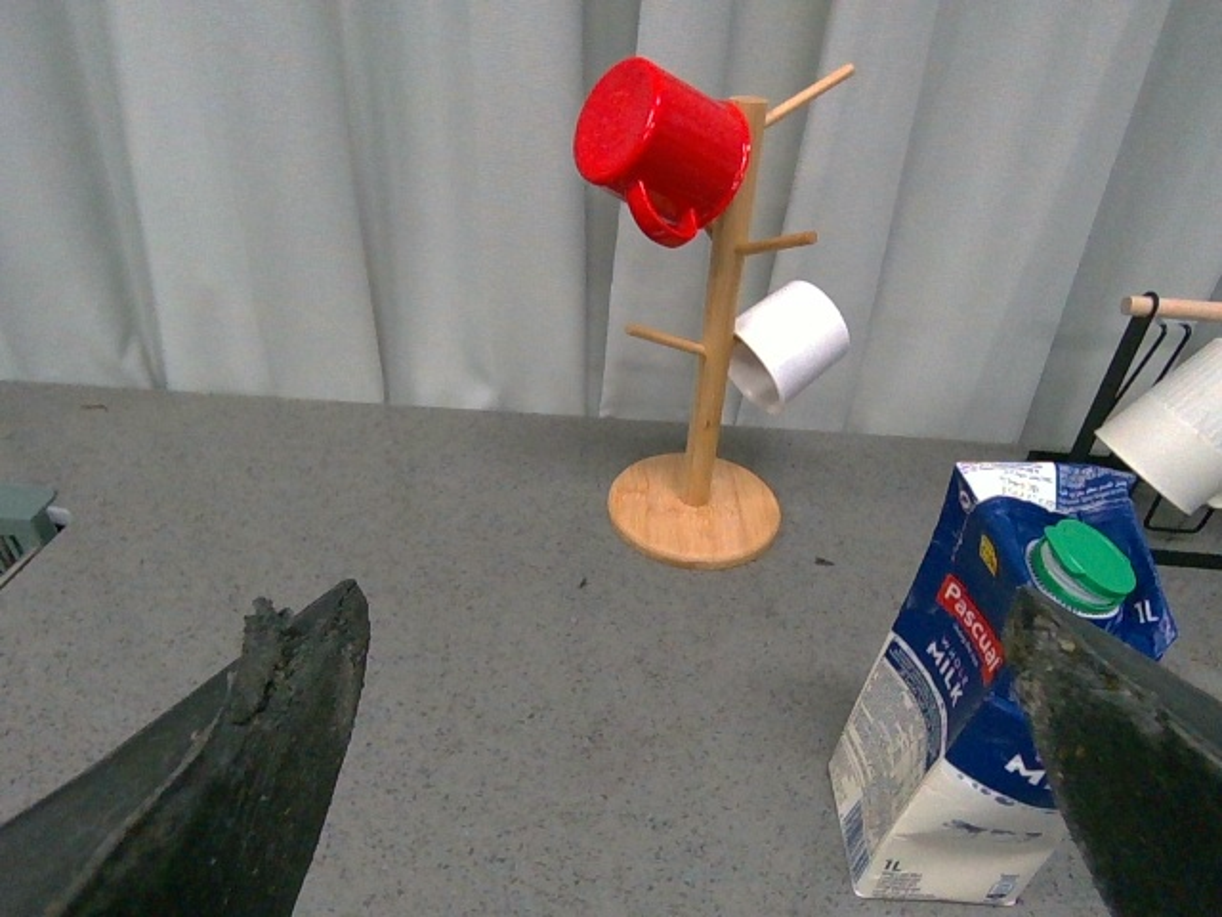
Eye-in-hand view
Question: would the small smooth white cup at column 791, row 335 be more than 20 cm across
Write 1 for yes and 0 for no.
Answer: 0

Question: Say the depth of the red mug.
Answer: 37.8 cm

Question: is the red mug over 13 cm wide
Write 1 for yes and 0 for no.
Answer: 0

Question: How far does the small smooth white cup at column 791, row 335 extend at its longest?
Answer: 8.7 cm

